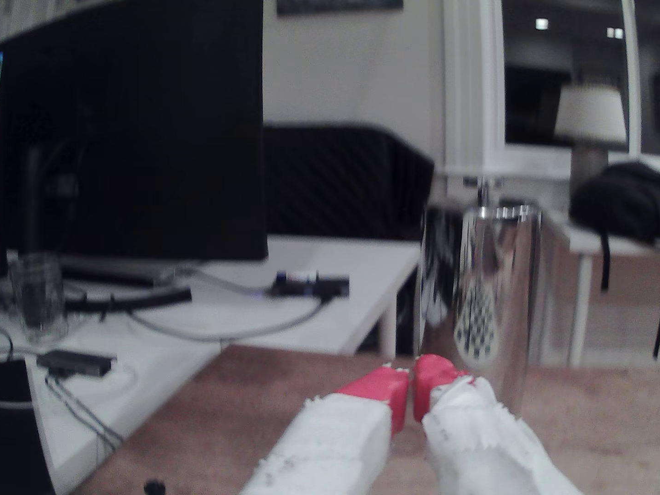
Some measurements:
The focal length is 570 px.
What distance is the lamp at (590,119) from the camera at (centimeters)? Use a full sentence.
The distance from the camera to the lamp at (590,119) is 102.3 centimeters.
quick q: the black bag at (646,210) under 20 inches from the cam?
No.
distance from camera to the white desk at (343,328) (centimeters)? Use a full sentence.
The white desk at (343,328) is at a depth of 56.8 centimeters.
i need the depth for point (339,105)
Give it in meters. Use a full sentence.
The range from the camera to point (339,105) is 1.460 meters.
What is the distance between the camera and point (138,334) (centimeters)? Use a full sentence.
From where the picture was taken, point (138,334) is about 54.6 centimeters away.
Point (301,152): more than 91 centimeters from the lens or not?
Yes.
